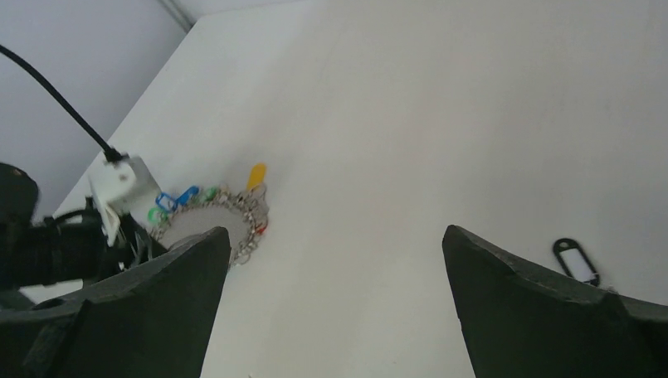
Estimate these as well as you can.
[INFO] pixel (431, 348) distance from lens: 12.1 in.
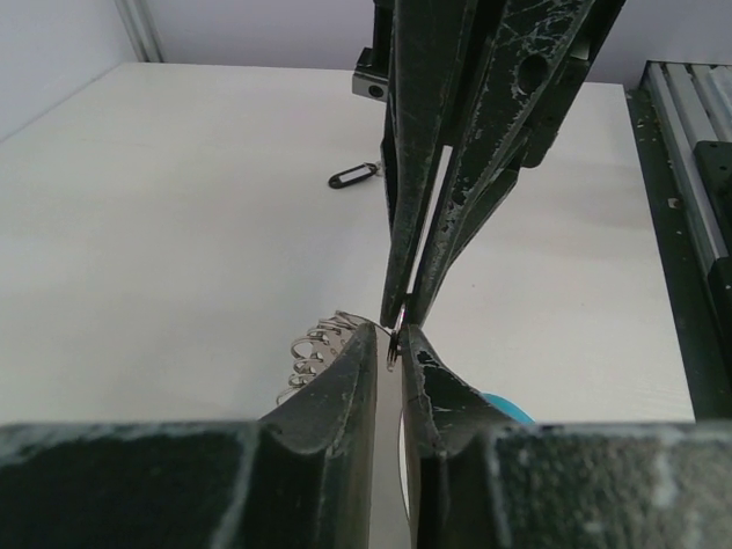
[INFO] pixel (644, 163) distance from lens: 18.9 in.
